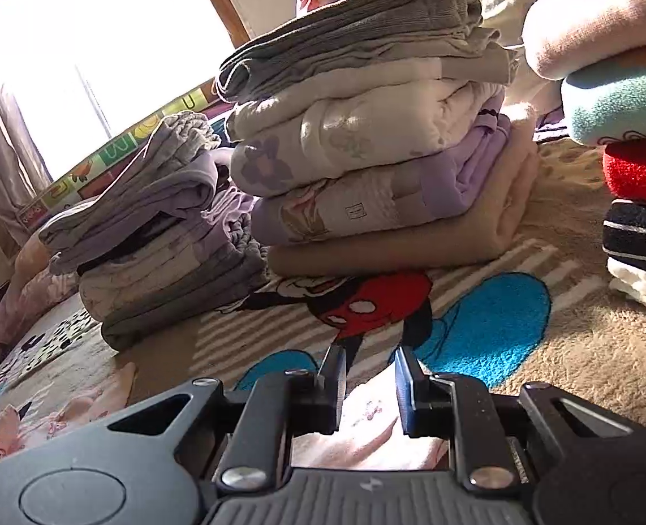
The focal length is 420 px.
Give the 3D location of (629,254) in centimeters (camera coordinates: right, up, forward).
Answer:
(12.5, 0.3, 14.0)

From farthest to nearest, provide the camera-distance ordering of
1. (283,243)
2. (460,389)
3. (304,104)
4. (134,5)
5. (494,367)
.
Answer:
(134,5) → (283,243) → (304,104) → (494,367) → (460,389)

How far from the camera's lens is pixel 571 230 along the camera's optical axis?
0.25 m

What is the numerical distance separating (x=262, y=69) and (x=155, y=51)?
155.8 cm

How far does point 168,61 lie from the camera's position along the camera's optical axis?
5.137 ft

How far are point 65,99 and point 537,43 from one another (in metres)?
1.97

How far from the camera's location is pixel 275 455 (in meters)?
0.06

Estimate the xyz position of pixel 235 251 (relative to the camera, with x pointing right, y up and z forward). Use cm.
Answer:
(-9.4, 1.2, 44.5)

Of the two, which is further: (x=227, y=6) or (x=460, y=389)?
(x=227, y=6)

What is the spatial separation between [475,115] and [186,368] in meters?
0.33

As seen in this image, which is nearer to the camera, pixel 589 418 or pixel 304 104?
pixel 589 418

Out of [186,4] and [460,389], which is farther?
[186,4]

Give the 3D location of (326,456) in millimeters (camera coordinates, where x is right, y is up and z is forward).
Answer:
(0, -93, 189)

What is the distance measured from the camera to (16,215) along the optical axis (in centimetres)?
154.8

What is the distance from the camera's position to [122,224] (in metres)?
0.44

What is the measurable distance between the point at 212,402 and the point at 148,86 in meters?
1.84

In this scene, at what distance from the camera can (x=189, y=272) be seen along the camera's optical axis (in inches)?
17.70

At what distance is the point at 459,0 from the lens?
0.25 meters

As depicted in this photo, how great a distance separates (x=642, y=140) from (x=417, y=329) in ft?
0.56

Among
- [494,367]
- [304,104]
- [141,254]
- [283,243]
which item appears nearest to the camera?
[494,367]

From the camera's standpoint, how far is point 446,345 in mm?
224

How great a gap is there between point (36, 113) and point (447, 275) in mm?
1980

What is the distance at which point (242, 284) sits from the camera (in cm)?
45.4
